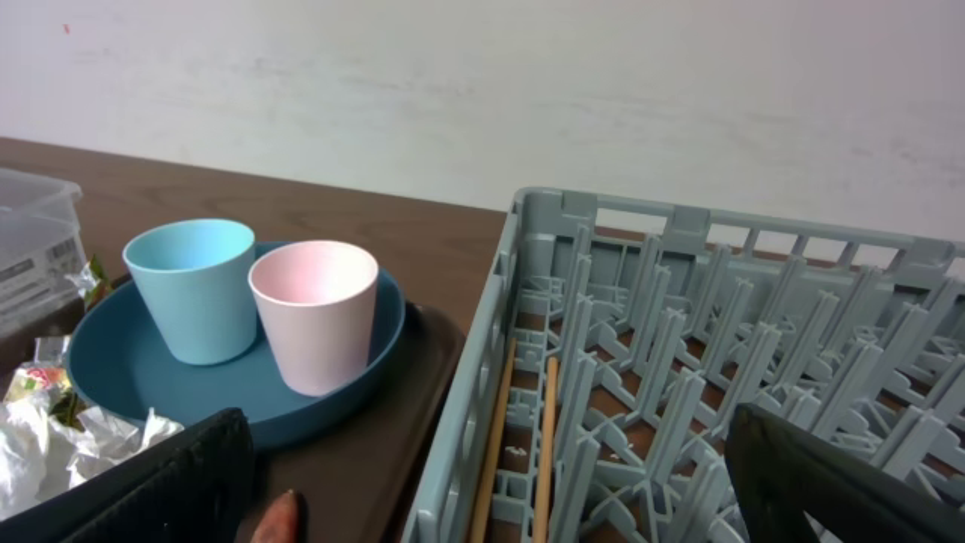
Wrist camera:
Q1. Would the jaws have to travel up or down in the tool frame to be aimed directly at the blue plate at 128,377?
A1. down

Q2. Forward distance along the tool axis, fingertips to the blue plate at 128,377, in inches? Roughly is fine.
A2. approx. 7 in

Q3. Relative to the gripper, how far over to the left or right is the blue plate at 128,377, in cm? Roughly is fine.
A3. 22 cm left

